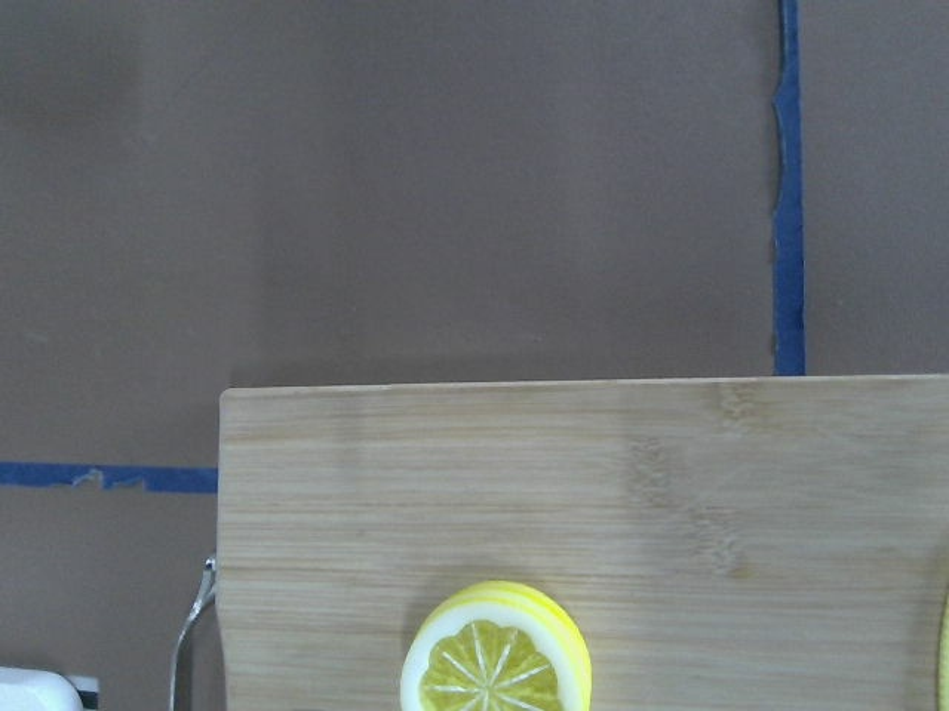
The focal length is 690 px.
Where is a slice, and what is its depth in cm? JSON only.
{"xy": [498, 648], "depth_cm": 21.9}
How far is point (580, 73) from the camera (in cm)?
26.2
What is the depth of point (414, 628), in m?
0.24
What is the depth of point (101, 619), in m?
0.28
